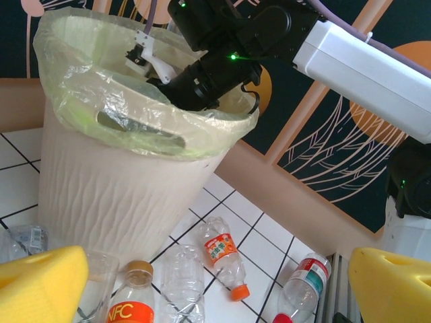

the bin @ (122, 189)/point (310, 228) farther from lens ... point (310, 228)
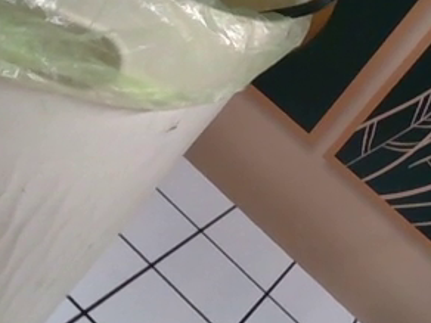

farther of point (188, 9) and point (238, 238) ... point (238, 238)
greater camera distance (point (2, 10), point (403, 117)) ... point (403, 117)
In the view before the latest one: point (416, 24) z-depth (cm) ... 54.1
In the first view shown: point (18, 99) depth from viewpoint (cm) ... 52.9
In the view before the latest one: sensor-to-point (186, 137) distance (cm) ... 26.5
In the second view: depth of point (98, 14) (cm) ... 21.0
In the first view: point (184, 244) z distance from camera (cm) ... 50.6
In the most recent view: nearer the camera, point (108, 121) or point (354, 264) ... point (108, 121)
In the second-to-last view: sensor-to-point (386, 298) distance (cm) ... 7.6
